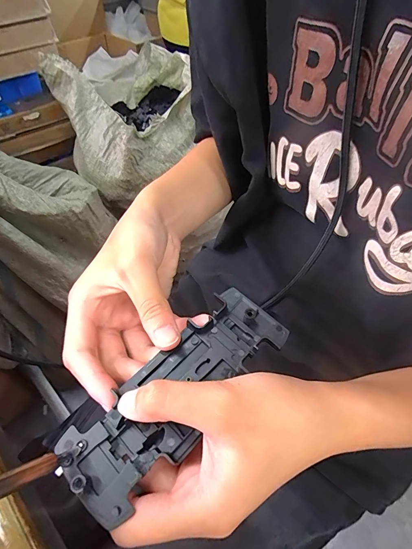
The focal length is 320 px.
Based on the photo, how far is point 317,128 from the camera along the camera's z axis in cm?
22.3

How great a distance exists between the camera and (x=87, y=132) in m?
0.797

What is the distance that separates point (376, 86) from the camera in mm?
174

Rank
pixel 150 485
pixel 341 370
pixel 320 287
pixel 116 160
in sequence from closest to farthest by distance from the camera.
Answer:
pixel 150 485
pixel 341 370
pixel 320 287
pixel 116 160

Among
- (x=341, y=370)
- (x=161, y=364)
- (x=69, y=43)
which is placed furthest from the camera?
(x=69, y=43)

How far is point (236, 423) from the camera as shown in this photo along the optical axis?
13.8 centimetres

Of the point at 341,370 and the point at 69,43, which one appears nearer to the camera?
the point at 341,370

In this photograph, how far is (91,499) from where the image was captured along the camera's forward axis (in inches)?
5.49

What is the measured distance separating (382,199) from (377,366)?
0.425 ft

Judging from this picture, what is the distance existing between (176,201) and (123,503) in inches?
7.79

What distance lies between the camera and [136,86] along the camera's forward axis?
0.828 m

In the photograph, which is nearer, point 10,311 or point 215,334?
point 215,334

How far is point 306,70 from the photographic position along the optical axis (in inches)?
8.19

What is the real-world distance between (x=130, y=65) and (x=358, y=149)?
1918 millimetres

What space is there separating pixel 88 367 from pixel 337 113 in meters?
0.216

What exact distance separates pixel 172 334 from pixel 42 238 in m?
0.577

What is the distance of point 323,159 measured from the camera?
233 millimetres

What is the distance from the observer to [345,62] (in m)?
0.187

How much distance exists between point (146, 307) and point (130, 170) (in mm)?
611

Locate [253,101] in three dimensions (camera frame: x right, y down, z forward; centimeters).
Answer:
(3.7, -13.6, 25.3)

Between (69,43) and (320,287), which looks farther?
(69,43)

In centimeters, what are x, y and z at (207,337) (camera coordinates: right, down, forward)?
(0.1, 3.6, 18.4)

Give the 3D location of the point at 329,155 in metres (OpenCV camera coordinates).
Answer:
(0.087, -0.085, 0.229)
